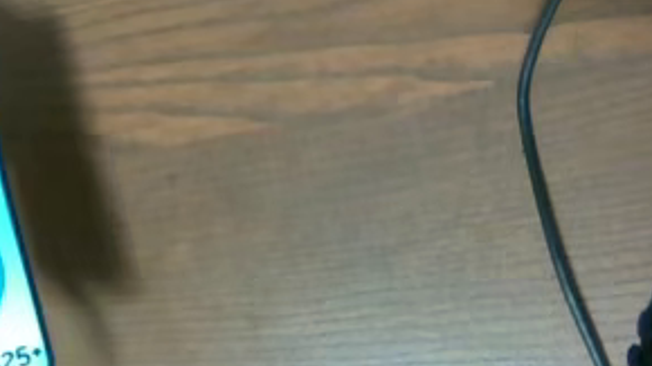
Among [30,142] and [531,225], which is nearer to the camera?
[531,225]

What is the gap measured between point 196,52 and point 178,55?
0.035 ft

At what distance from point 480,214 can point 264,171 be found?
10.2 cm

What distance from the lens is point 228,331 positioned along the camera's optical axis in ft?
1.162

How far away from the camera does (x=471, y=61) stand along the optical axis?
12.97 inches

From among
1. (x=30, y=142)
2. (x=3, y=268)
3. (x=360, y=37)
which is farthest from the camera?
(x=30, y=142)

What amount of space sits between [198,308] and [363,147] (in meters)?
0.112

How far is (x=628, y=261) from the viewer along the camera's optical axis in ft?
1.009

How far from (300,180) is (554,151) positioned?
113mm

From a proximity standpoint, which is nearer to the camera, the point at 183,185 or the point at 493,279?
the point at 493,279

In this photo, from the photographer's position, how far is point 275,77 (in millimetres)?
356

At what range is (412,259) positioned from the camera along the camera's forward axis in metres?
0.331

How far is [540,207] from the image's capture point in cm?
31.8

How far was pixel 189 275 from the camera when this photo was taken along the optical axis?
0.362 m

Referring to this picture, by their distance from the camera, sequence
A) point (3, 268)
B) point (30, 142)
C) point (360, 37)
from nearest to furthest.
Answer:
point (3, 268) → point (360, 37) → point (30, 142)

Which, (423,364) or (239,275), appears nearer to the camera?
(423,364)

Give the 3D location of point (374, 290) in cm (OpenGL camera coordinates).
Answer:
(2.0, -4.7, -33.6)

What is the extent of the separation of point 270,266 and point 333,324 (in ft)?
0.129

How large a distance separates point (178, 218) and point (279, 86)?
84mm

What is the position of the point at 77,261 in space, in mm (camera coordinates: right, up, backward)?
(-132, -42, -382)

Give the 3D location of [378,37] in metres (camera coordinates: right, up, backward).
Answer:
(0.024, 0.069, -0.342)

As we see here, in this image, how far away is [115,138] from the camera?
380mm

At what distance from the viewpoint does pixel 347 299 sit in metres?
0.339
